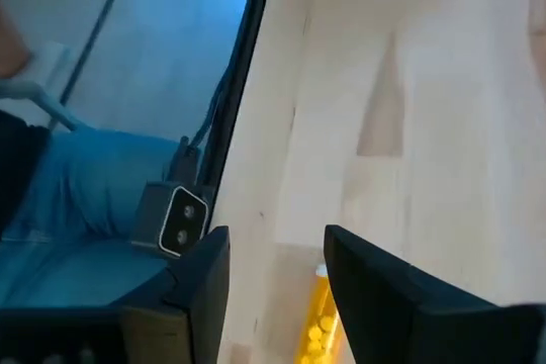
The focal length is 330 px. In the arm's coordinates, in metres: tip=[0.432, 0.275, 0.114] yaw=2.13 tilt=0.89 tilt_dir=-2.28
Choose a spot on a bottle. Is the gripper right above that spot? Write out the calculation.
Bottle: pixel (318, 313)
Spot straight below the gripper: (332, 292)
Error right in the picture ≈ -0.009 m
Error up in the picture ≈ -0.013 m
Picture right, in the arm's axes = (cos(yaw), sin(yaw)) = (cos(2.13), sin(2.13)) = (-0.531, 0.848)
Picture up, in the arm's axes = (-sin(yaw), cos(yaw)) = (-0.848, -0.531)
Move = error right × picture right + error up × picture up = -0.009 × (-0.531, 0.848) + (-0.013) × (-0.848, -0.531) = (0.016, -0.001) m
Goal = tip + move = (0.432, 0.275) + (0.016, -0.001) = (0.448, 0.274) m
Length of the move = √(0.016² + (-0.001)²) = 0.016 m
Lined up (within 0.02 m)? 0.016 < 0.02, so yes
